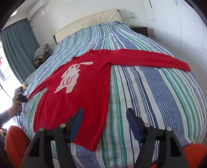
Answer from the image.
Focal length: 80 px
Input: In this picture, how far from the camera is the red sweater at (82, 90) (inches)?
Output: 9.5 inches
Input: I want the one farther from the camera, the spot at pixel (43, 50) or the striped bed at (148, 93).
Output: The spot at pixel (43, 50)
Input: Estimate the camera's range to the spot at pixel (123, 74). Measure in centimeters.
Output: 24.8 centimeters
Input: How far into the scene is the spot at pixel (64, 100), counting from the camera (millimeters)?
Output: 239 millimeters
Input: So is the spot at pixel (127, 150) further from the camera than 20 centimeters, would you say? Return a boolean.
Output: False
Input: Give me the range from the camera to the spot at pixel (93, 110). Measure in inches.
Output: 7.4 inches
